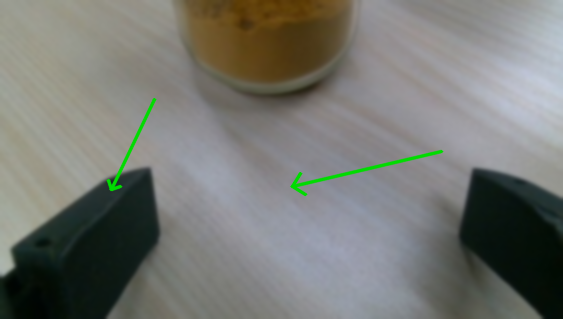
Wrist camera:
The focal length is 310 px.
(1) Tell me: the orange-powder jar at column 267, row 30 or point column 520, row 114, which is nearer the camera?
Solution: orange-powder jar at column 267, row 30
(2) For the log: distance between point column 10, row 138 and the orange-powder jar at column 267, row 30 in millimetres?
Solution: 129
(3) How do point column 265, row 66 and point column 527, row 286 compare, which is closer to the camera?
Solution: point column 527, row 286
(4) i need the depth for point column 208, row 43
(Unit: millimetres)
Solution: 138
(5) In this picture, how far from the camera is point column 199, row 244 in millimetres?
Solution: 121
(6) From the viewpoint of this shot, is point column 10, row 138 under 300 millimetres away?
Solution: Yes
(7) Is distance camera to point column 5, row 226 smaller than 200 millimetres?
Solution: Yes
